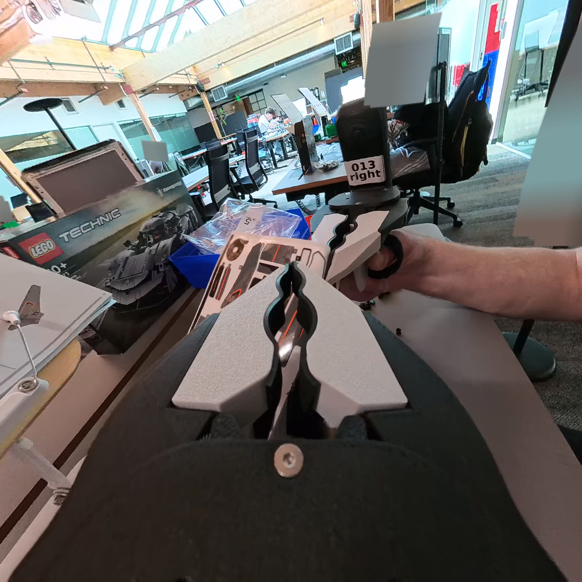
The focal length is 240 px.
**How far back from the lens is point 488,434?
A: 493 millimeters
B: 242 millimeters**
B

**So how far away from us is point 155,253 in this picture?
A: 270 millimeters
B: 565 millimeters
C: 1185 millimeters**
B

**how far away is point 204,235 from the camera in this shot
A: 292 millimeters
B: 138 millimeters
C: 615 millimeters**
C

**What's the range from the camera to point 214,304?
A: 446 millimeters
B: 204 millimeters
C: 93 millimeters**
B

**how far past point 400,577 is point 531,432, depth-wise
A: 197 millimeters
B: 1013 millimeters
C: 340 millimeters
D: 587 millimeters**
A

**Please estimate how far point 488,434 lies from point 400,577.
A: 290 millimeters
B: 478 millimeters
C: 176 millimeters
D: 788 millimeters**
A

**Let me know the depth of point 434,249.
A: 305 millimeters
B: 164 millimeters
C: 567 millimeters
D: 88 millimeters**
A

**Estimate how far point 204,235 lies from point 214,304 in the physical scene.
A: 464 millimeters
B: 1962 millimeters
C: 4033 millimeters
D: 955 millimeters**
A

